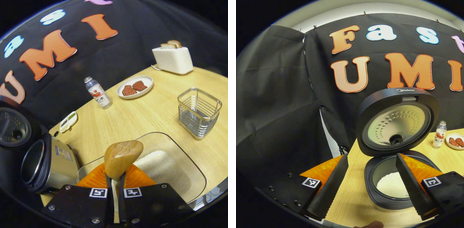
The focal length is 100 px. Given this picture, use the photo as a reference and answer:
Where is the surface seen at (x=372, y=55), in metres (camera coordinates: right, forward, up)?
(0.137, 0.599, 0.480)

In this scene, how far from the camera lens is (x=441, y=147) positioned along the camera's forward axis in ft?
1.30

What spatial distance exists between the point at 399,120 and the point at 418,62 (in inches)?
23.27

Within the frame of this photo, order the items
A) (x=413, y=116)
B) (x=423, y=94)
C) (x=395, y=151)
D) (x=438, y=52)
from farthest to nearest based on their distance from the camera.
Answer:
(x=438, y=52) > (x=395, y=151) > (x=413, y=116) > (x=423, y=94)

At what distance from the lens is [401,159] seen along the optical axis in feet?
0.36

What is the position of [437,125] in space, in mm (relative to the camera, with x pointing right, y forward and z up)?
(664, 560, -104)

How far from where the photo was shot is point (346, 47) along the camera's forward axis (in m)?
0.65

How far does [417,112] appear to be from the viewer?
0.662 ft

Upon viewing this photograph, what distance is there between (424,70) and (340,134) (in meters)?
1.00

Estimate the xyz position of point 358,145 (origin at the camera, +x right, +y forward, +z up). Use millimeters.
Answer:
(50, 673, -249)

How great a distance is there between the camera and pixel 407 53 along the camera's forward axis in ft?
1.61

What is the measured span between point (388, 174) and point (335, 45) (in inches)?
40.91

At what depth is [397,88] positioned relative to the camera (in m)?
0.18

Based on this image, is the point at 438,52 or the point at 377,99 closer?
the point at 377,99

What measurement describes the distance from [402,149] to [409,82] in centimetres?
51.7

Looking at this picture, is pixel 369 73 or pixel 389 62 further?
pixel 369 73

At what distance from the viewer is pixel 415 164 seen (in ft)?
0.29

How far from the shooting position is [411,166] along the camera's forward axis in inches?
3.45

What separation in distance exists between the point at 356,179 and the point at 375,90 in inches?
25.35

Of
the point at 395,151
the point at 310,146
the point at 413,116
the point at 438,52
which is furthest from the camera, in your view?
the point at 310,146

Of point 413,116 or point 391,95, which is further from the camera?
point 413,116

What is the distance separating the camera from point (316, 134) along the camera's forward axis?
2.858 feet

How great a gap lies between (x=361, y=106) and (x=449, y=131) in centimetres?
85.5
